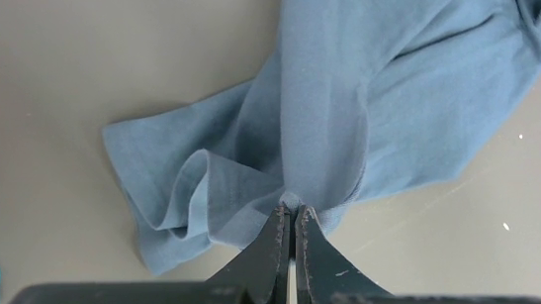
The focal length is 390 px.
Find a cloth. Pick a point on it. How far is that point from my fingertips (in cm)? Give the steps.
Where the fingertips would meet: pixel (293, 216), depth ≈ 14.9 cm
Cloth: pixel (418, 33), depth ≈ 30.5 cm
Ahead = object depth − fingertip depth = 30.5 − 14.9 = 15.6 cm
Right of the fingertips ≈ 10.0 cm
Down from the fingertips ≈ -12.5 cm
Distance = √(ahead² + right² + down²) = √(15.6² + 10.0² + (-12.5)²) = 22.4 cm
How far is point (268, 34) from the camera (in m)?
0.31
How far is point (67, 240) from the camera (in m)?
0.32
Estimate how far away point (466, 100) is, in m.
0.33
